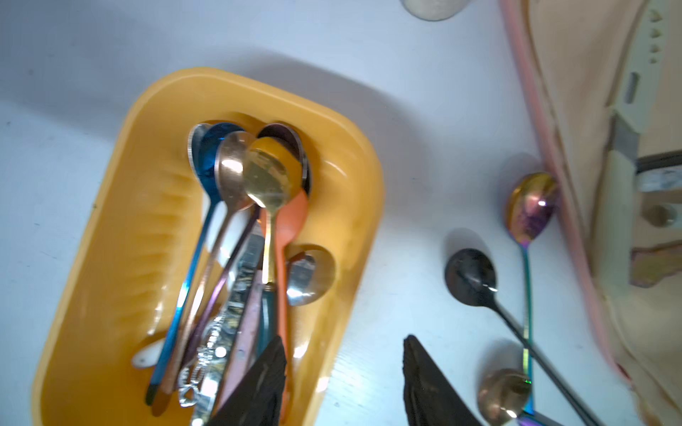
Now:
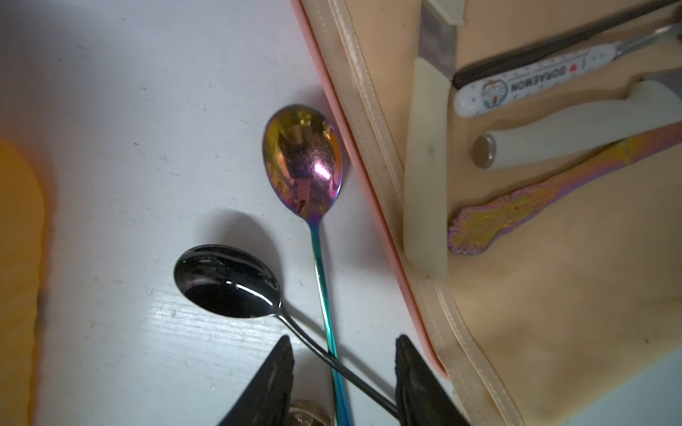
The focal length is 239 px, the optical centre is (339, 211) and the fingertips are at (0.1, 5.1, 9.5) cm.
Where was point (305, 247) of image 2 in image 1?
[515, 262]
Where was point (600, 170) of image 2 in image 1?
out of view
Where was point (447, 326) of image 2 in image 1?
[617, 338]
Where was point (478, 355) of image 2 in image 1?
[648, 364]
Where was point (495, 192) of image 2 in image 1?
[659, 245]
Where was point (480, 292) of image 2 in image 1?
[646, 316]
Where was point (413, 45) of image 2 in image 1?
[606, 142]
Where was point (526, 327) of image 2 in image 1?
out of view
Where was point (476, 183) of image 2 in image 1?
[648, 236]
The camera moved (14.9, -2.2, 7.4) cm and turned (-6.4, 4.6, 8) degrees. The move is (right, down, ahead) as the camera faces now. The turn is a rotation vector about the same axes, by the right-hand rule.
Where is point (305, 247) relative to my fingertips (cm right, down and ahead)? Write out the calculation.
In image 1: (515, 262)
Lens distortion: small
Corrected for the turn = (515, 262) rotated by (6.4, -4.6, -8) degrees = (488, 211)
Shift in x = 488 - 305 = 183 px
Pixels from centre = 488 - 339 = 149 px
Depth = (focal length * move right - pixels from centre * move ahead) / shift = (239 * 14.9 - 149 * 7.4) / 183 = (3561.1 - 1102.6) / 183 = 2458.5 / 183 = 13.4 cm
Right of the camera ~ -1.9 cm
Down from the camera ~ 1.8 cm
From the fingertips = (right, down, depth) - fingertips = (-1.9, 1.8, 13.4) - (0.1, 5.1, 9.5) = (-2.0, -3.3, 3.9) cm
Would the fingertips close on that exact spot? no
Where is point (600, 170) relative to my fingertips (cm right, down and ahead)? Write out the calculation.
In image 1: out of view, so can't triangulate
Depth ~ 12.8 cm
Right of the camera ~ 14.1 cm
Down from the camera ~ -2.1 cm
From the fingertips = (right, down, depth) - fingertips = (14.1, -2.1, 12.8) - (0.1, 5.1, 9.5) = (14.0, -7.2, 3.3) cm
Would the fingertips close on that exact spot? no
